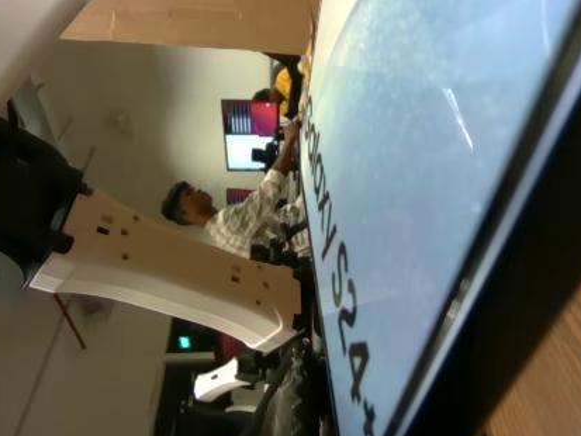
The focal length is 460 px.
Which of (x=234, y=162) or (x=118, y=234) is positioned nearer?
(x=118, y=234)

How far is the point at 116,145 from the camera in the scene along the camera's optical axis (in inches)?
153.95

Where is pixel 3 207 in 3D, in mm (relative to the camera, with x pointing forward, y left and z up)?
(288, 168, 7)

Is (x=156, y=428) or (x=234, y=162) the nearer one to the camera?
(x=234, y=162)

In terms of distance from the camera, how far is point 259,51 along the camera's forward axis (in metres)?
0.776

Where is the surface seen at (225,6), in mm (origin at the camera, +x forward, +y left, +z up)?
(729, 101, 337)

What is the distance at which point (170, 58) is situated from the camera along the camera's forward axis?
11.569 ft

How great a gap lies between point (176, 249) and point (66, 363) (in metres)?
3.813

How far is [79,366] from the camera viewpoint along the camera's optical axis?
369.9 cm

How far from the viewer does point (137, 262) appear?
1.085 feet

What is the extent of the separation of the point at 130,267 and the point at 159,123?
368.0cm

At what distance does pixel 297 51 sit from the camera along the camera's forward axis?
2.559ft

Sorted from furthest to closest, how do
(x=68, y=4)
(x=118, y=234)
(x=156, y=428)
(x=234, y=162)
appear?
(x=156, y=428), (x=234, y=162), (x=118, y=234), (x=68, y=4)

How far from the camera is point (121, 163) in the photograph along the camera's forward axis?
3.979 metres

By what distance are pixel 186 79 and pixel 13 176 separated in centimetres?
351.6

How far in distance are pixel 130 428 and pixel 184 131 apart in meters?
2.294

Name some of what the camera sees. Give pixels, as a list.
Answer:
- screen [460,137]

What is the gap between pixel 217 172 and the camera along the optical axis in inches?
154.16
